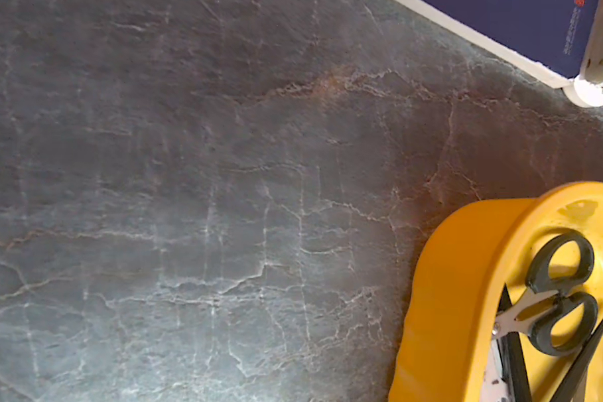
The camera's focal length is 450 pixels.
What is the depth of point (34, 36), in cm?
14.3
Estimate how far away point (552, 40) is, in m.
0.219
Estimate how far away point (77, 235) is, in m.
0.151
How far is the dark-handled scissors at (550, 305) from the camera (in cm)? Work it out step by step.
Actual span ≈ 6.1 cm
Opposite edges: (536, 349), (575, 231)
Span in the image = sqrt((575 - 536)^2 + (349 - 231)^2) = 124 px
Depth = focal length * actual span / span in the image = 450 * 6.1 / 124 = 22.1 cm
